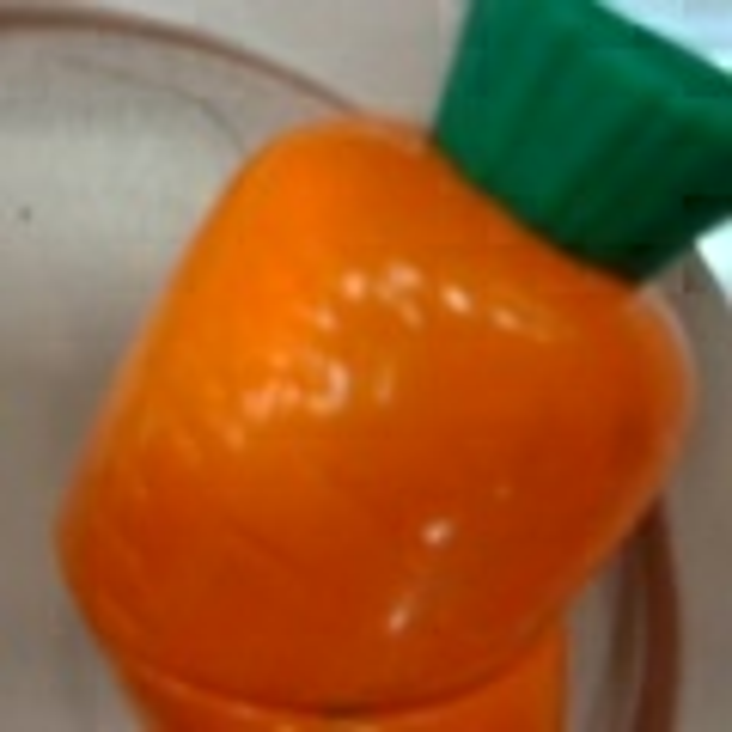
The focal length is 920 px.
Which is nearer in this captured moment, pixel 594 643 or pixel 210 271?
pixel 210 271

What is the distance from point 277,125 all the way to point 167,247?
0.01 meters

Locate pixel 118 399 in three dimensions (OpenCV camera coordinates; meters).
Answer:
(-0.018, 0.000, 0.059)

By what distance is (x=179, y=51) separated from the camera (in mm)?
79

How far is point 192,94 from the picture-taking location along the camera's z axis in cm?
8.0

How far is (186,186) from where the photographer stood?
8.2 centimetres

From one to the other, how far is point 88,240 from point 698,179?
0.185 feet

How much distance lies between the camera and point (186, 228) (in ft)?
0.27

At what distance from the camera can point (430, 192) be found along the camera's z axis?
51 millimetres

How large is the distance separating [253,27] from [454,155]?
0.03 m

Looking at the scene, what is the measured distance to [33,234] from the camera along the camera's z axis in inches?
3.28

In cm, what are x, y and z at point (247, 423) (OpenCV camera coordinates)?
(-0.8, 0.2, 5.0)

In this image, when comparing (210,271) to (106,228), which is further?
(106,228)

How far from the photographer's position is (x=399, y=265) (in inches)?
1.92

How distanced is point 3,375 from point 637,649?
6.5 cm

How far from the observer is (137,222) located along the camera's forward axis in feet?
0.27

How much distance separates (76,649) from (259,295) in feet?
0.18

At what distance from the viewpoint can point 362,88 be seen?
75mm

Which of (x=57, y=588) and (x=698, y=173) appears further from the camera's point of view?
(x=57, y=588)

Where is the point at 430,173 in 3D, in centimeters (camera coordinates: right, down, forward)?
(0.2, -1.2, 5.2)

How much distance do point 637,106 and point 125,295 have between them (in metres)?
0.05
